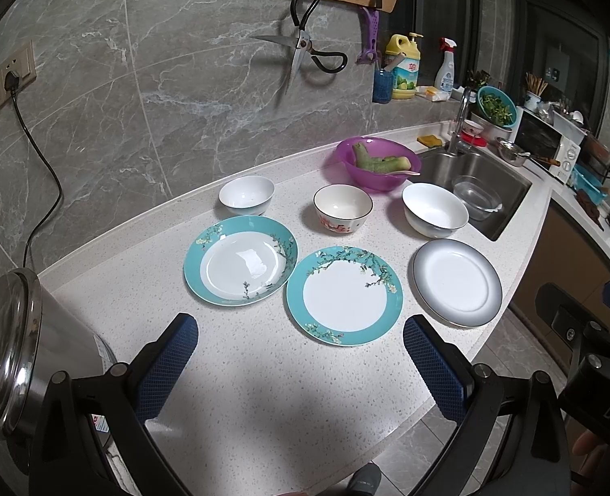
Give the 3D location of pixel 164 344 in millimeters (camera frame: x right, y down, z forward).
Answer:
(-52, 36, 78)

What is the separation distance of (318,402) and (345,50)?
703mm

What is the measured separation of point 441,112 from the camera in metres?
0.836

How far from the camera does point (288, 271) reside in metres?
0.405

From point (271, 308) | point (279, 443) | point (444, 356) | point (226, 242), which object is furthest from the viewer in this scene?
point (226, 242)

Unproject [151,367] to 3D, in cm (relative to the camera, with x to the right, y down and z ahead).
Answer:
(-5.2, 4.0, 6.6)

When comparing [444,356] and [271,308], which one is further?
[271,308]

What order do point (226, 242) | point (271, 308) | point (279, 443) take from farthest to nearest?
point (226, 242) → point (271, 308) → point (279, 443)

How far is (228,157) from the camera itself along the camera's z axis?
497 mm

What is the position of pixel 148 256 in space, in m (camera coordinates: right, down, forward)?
(-0.322, 0.017, 0.445)

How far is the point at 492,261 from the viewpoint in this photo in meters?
0.428

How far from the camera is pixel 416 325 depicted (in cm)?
9.5

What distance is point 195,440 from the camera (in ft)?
0.752

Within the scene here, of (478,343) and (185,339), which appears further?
(478,343)

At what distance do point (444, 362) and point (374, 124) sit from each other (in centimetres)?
75.7

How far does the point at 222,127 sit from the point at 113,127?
223 mm

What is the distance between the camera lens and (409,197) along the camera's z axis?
50.9cm

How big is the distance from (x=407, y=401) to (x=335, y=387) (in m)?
0.102

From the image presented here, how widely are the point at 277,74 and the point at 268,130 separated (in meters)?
0.132

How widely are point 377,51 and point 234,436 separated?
872 millimetres

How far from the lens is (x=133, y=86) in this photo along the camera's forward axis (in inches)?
11.20

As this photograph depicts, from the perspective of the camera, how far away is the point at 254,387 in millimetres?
289

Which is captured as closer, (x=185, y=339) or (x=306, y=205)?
(x=185, y=339)
